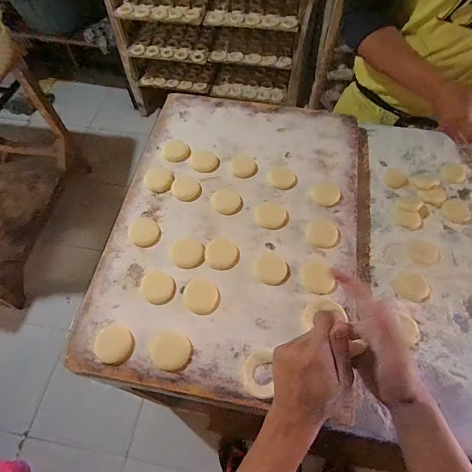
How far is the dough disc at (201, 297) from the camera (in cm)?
52.9
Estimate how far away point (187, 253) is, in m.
0.563
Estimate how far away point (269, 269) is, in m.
0.555
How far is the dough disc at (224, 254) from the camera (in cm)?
56.8
